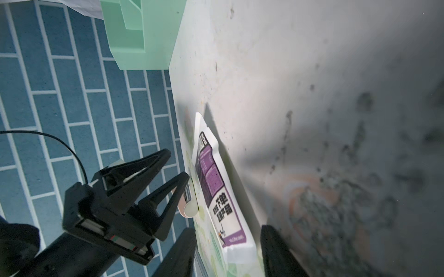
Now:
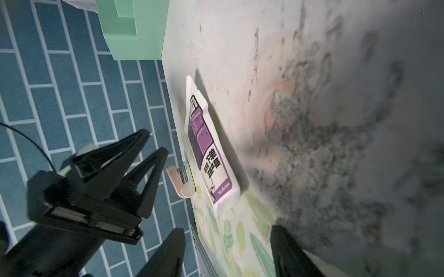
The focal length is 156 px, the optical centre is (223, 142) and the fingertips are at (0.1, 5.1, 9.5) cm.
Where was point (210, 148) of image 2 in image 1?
[220, 191]
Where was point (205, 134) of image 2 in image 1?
[215, 175]
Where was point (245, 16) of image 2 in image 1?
[275, 87]
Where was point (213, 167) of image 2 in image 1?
[223, 213]
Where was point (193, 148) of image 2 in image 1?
[200, 182]
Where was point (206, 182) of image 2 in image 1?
[214, 223]
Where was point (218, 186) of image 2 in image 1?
[229, 234]
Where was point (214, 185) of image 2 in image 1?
[225, 231]
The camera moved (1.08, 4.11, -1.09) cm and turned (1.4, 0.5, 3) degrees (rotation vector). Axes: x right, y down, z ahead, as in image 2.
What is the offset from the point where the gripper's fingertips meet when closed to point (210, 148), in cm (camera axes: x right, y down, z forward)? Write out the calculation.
In image 1: (220, 191)
Lens distortion: small
With the camera's turn undone = (220, 191) rotated by (-1.4, -0.5, -3) degrees = (221, 195)
Parallax in y = 195 - 148 = 47 px
Pixels from centre = 195 - 142 = 53 px
Depth = (focal length * move down - pixels from centre * move ahead) / parallax = (156 * 4.11 - 53 * (-1.09)) / 47 = (641.16 - (-57.77)) / 47 = 698.93 / 47 = 14.9 cm
Right of the camera = (x - centre x) * depth / focal length = (210 - 223) * 14.9 / 156 = -1.2 cm
Down from the camera = (y - centre y) * depth / focal length = (148 - 142) * 14.9 / 156 = 0.6 cm
From the fingertips = (right, down, depth) - fingertips = (-1.2, 0.6, 14.9) - (0.1, 5.1, 9.5) = (-1.3, -4.5, 5.4) cm
Would closing now pinch that exact spot? no
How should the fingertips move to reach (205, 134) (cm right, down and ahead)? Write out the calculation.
In image 1: (215, 175)
Lens distortion: small
With the camera's turn undone = (215, 175) rotated by (-1.4, -0.5, -3) degrees = (215, 179)
Parallax in y = 179 - 134 = 45 px
Pixels from centre = 179 - 142 = 37 px
Depth = (focal length * move down - pixels from centre * move ahead) / parallax = (156 * 4.11 - 37 * (-1.09)) / 45 = (641.16 - (-40.33)) / 45 = 681.49 / 45 = 15.1 cm
Right of the camera = (x - centre x) * depth / focal length = (205 - 223) * 15.1 / 156 = -1.7 cm
Down from the camera = (y - centre y) * depth / focal length = (134 - 142) * 15.1 / 156 = -0.8 cm
From the fingertips = (right, down, depth) - fingertips = (-1.7, -0.8, 15.1) - (0.1, 5.1, 9.5) = (-1.8, -5.9, 5.6) cm
Would closing now pinch that exact spot? no
